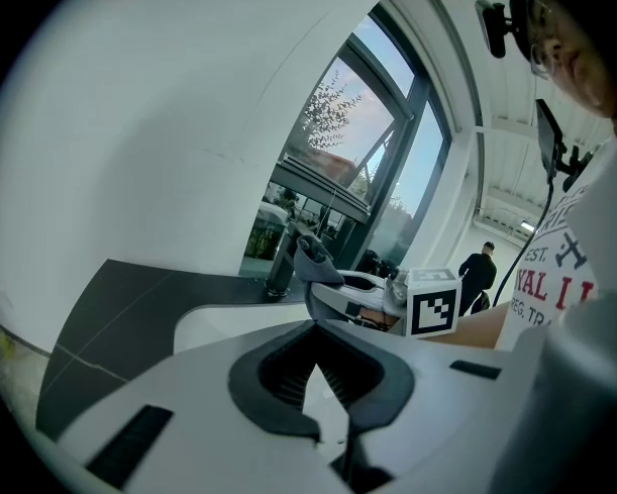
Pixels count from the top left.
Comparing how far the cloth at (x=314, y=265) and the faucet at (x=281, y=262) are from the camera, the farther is the faucet.
